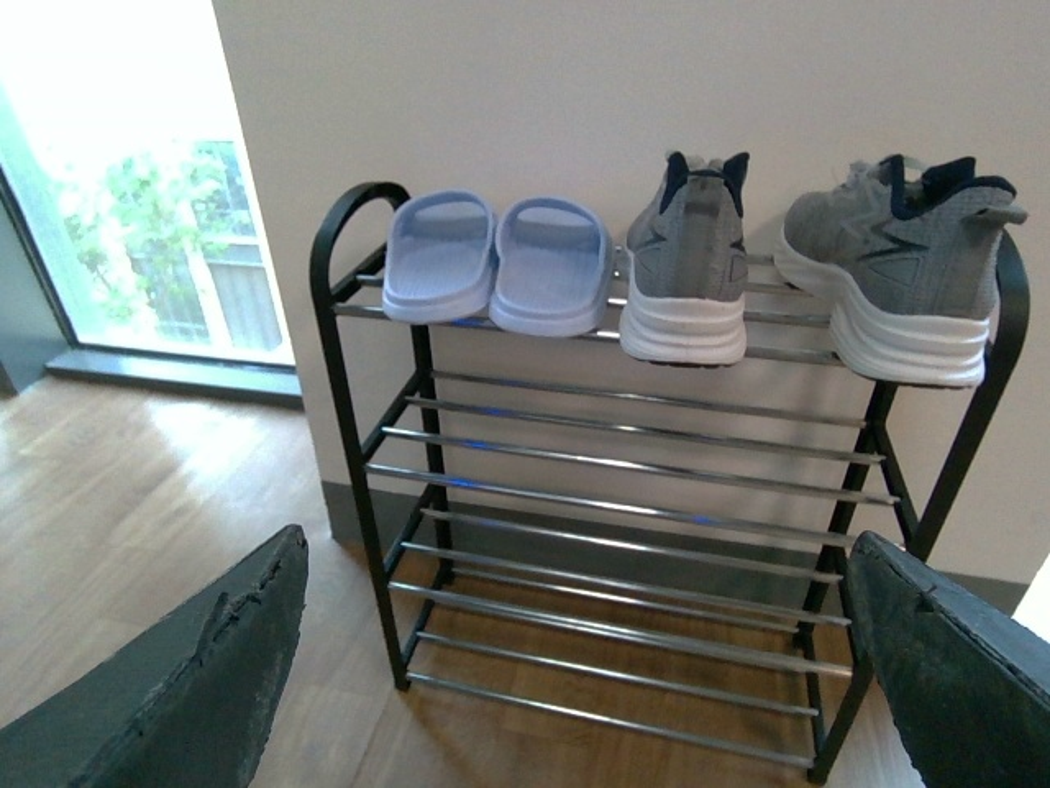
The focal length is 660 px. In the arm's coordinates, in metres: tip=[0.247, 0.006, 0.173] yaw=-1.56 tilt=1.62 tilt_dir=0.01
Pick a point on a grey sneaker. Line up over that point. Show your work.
Grey sneaker: pixel (686, 271)
Spot straight below the gripper: below the image
Gap right in the image ≈ 0.094 m
Gap up in the image ≈ 0.340 m
Image right, in the arm's axes = (cos(yaw), sin(yaw)) = (cos(-1.56), sin(-1.56)) = (0.011, -1.000)
Image up, in the arm's axes = (-sin(yaw), cos(yaw)) = (1.000, 0.011)
Move = gap right * image right + gap up * image up = 0.094 * (0.011, -1.000) + 0.340 * (1.000, 0.011) = (0.341, -0.090) m
Goal = tip + move = (0.247, 0.006) + (0.341, -0.090) = (0.588, -0.084) m
Length of the move = sqrt(0.341^2 + (-0.090)^2) = 0.353 m
Lined up to begin with (within 0.02 m)? 0.353 >= 0.02, so no
